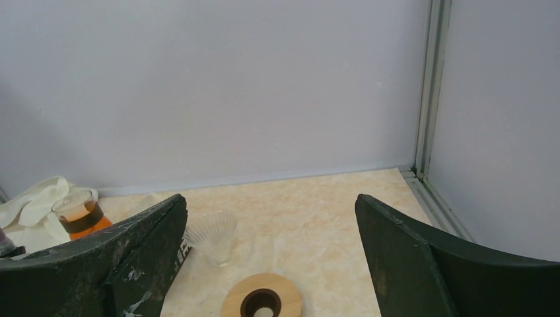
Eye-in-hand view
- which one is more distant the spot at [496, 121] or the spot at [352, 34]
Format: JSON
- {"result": "spot at [352, 34]"}
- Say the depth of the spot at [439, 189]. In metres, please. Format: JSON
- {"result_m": 0.677}
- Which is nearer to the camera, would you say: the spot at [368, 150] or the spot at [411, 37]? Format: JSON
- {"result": "spot at [411, 37]"}
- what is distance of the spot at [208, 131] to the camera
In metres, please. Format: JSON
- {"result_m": 0.724}
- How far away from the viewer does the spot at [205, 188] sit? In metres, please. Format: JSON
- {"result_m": 0.769}
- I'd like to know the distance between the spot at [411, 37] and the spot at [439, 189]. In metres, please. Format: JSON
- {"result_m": 0.352}
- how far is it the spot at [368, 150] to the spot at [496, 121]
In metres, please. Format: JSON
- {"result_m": 0.310}
